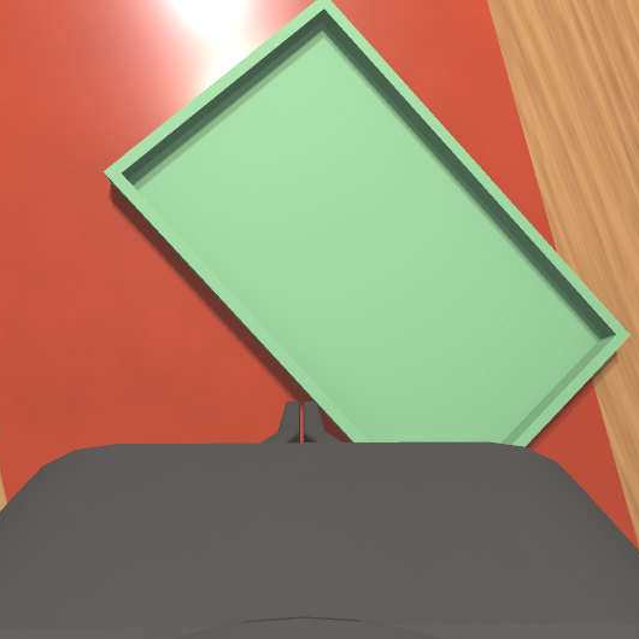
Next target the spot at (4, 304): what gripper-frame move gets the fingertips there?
Left 13.0 cm; up 2.2 cm; forward 7.1 cm.

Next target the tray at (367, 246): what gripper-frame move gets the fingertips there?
Right 3.2 cm; up 4.3 cm; forward 9.5 cm.

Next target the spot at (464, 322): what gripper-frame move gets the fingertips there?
Right 7.9 cm; up 0.8 cm; forward 8.7 cm.

